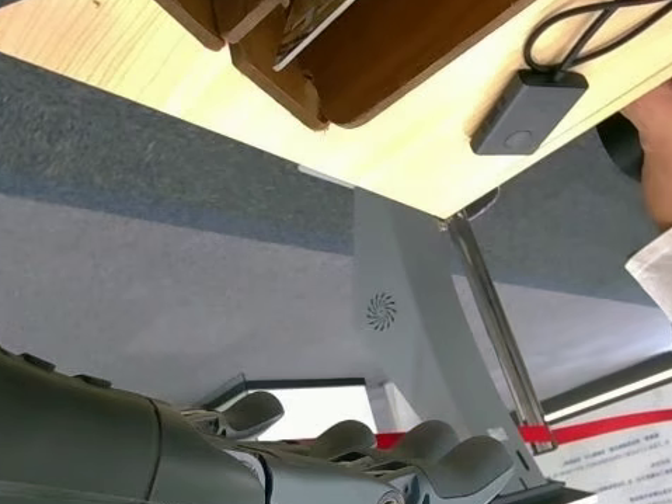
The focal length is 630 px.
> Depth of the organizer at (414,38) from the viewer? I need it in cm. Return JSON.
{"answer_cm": 15.5}
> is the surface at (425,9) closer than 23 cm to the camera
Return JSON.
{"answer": true}
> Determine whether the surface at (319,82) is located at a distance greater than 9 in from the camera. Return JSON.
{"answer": false}
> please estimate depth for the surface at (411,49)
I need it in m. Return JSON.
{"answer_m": 0.155}
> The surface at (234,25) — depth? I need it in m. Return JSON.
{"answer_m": 0.152}
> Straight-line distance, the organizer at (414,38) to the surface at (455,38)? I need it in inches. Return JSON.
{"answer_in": 0.5}
